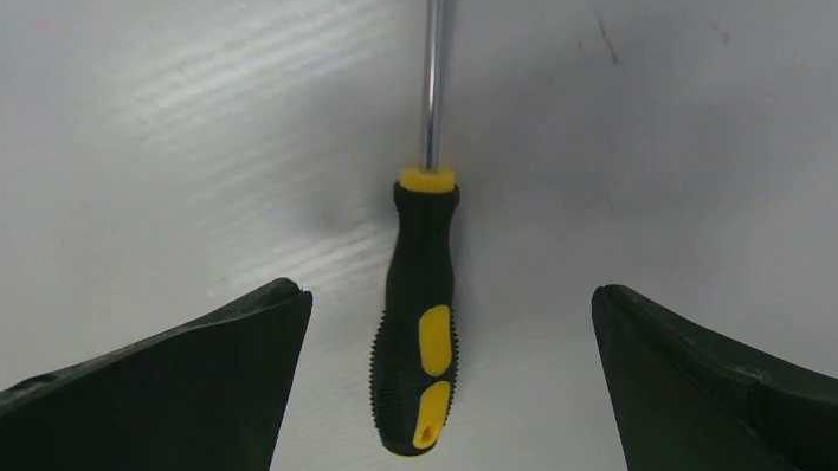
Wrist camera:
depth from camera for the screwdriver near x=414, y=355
Approximately 16.7 centimetres.
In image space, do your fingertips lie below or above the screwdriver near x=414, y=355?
The fingertips appear above the screwdriver near x=414, y=355 in the 2D image.
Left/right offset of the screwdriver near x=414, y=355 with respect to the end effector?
1.1 centimetres left to line up with the screwdriver near x=414, y=355.
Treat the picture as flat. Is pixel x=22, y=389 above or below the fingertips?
In the picture, pixel x=22, y=389 is below the fingertips.
